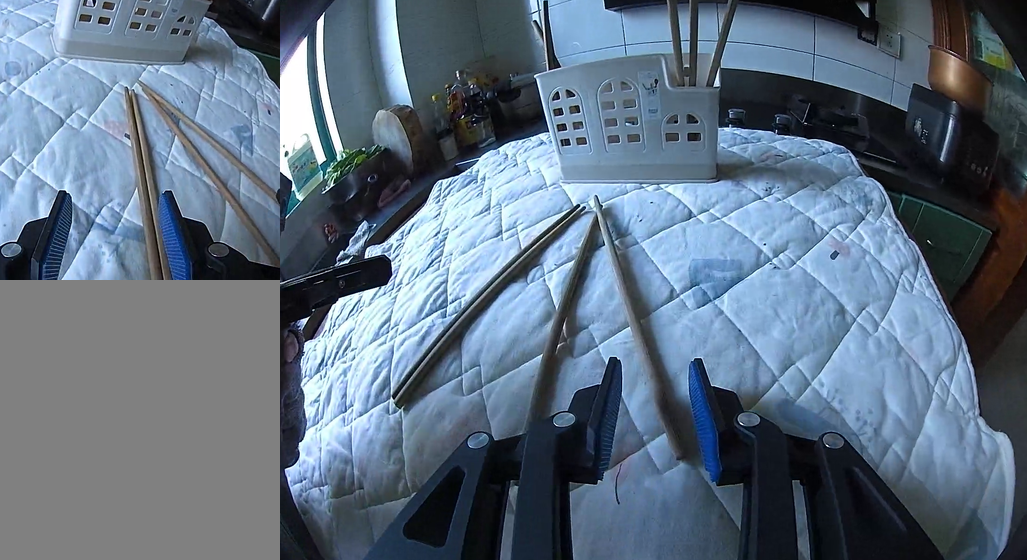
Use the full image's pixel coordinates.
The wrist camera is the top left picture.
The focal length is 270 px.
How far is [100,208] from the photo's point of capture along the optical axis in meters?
0.189

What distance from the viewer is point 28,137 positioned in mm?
208

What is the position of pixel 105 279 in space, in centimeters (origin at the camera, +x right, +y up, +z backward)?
(-2.0, -8.8, -15.3)

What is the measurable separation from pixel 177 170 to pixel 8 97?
0.170 meters

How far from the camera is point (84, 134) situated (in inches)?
9.15

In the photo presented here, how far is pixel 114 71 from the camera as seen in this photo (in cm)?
31.6

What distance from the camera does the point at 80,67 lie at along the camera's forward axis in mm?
303

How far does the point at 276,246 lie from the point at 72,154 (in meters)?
0.205

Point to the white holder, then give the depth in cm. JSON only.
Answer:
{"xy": [131, 8], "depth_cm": 28.6}

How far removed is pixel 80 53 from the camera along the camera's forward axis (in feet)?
1.023

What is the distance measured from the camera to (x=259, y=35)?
0.865 m

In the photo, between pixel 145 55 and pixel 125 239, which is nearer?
pixel 125 239

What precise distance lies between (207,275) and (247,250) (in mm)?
157

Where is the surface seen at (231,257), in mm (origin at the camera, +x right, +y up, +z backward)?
(29, -36, -75)

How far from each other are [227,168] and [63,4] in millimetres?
256

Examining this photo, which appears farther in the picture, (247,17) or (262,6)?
(247,17)

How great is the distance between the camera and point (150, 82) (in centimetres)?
32.6

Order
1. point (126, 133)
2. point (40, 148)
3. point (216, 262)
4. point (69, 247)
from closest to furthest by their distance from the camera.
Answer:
point (216, 262), point (69, 247), point (40, 148), point (126, 133)
